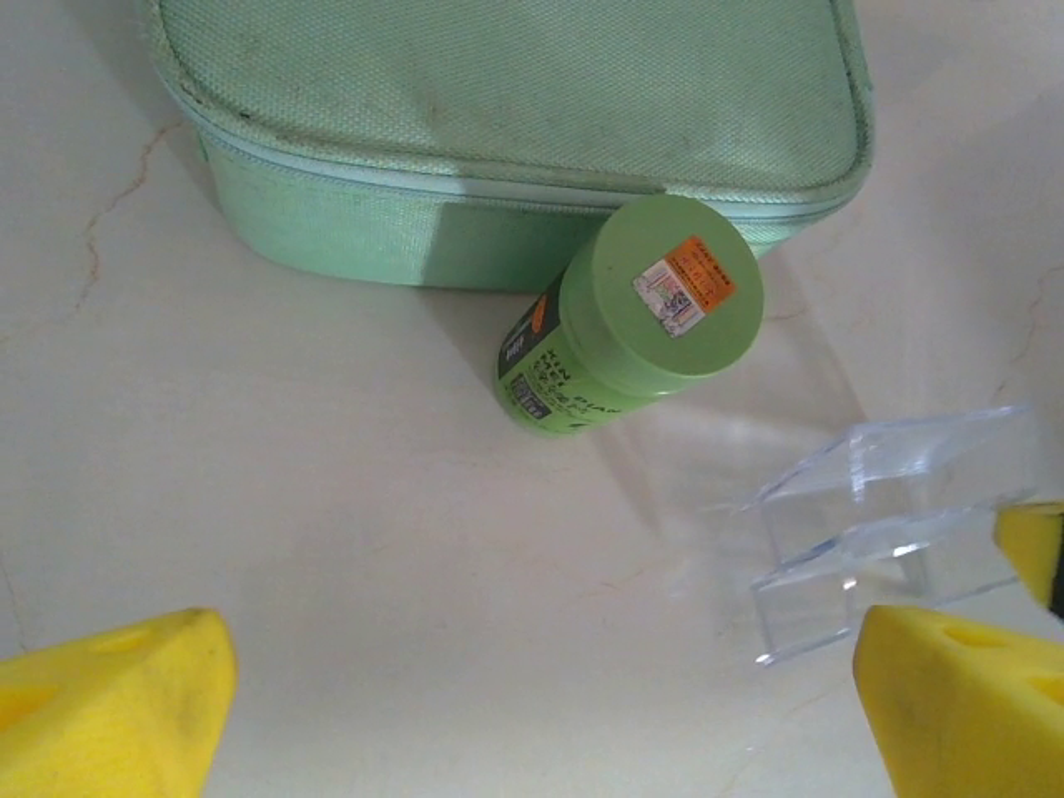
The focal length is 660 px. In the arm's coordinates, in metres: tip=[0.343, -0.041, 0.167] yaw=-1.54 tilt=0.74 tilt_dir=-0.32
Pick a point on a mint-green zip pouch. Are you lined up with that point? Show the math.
Mint-green zip pouch: pixel (499, 117)
Going straight down, the gripper lands at: (420, 592)
Offset right in the image: about 0.007 m
Offset up in the image: about 0.128 m
Image right, in the arm's axes = (cos(yaw), sin(yaw)) = (cos(-1.54), sin(-1.54)) = (0.031, -1.000)
Image up, in the arm's axes = (-sin(yaw), cos(yaw)) = (1.000, 0.031)
Move = offset right * image right + offset up * image up = 0.007 * (0.031, -1.000) + 0.128 * (1.000, 0.031) = (0.128, -0.003) m
New position = tip + move = (0.343, -0.041) + (0.128, -0.003) = (0.471, -0.044) m
Length of the move = sqrt(0.128^2 + (-0.003)^2) = 0.128 m
Lined up (within 0.02 m)? 0.128 >= 0.02, so no
